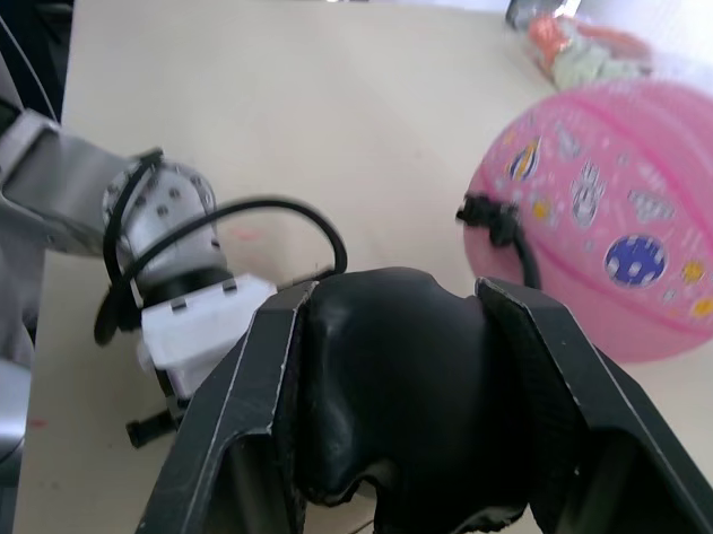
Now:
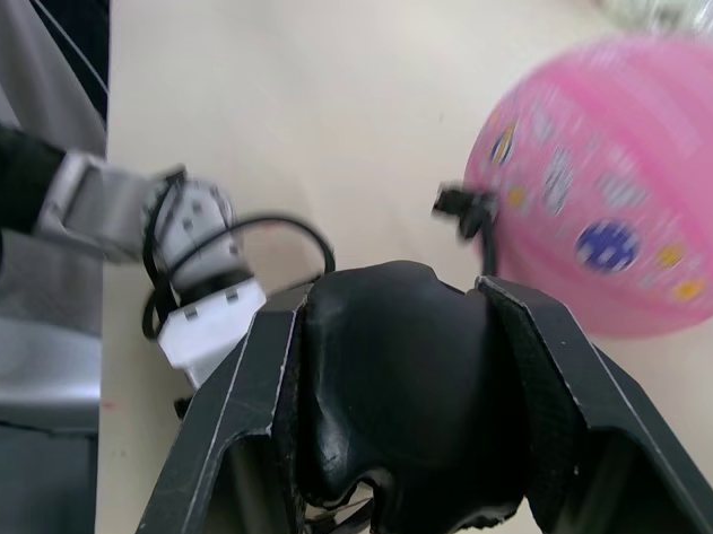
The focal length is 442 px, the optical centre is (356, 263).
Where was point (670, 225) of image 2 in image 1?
[697, 241]
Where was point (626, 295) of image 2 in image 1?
[649, 312]
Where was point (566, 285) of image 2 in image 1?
[589, 300]
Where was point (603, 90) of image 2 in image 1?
[625, 115]
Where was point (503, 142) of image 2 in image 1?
[525, 157]
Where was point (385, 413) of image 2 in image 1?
on the gripper
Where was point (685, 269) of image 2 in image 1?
[707, 286]
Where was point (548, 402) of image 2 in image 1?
on the gripper
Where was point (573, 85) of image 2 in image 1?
[594, 109]
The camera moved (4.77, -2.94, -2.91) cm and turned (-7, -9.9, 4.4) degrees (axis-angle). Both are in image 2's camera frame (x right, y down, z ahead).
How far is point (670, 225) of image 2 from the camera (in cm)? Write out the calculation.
In image 1: (697, 241)
Lens distortion: too large to triangulate
Depth by eye ≈ 20.1 cm
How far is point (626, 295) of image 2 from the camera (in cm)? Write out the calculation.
In image 1: (649, 312)
Lens distortion: small
Corrected for the turn = (649, 312) rotated by (7, 9.9, -4.4) degrees = (775, 232)
Shift in x = 775 − 626 = 149 px
Pixels from centre = 775 − 356 = 419 px
Depth = (focal length × move right − pixels from centre × move ahead) ÷ shift = (442 × 4.77 − 419 × (-2.91)) ÷ 149 = (2108.34 − (-1219.29)) ÷ 149 = 3327.63 ÷ 149 = 22.3 cm
